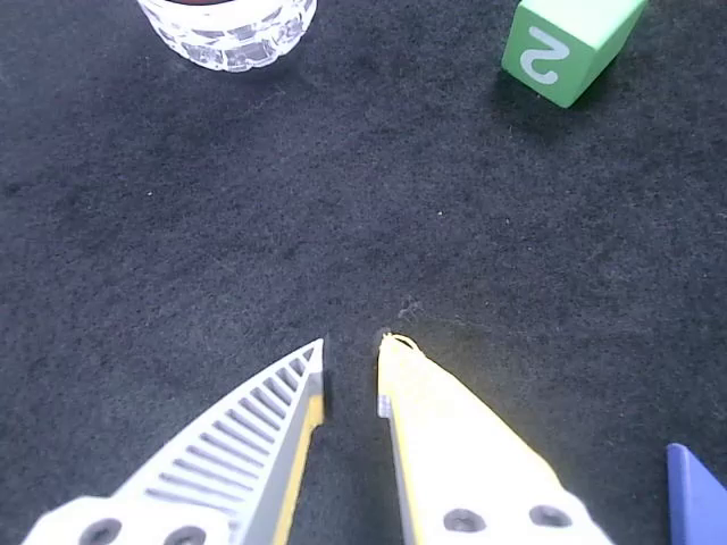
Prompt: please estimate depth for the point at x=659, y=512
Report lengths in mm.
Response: 135 mm.

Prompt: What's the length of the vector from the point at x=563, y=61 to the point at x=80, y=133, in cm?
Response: 15.5 cm.

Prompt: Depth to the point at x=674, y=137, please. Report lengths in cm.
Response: 16.2 cm.

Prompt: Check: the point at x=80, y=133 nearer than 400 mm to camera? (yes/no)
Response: Yes.

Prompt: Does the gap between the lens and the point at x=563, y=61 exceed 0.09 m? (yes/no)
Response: Yes.

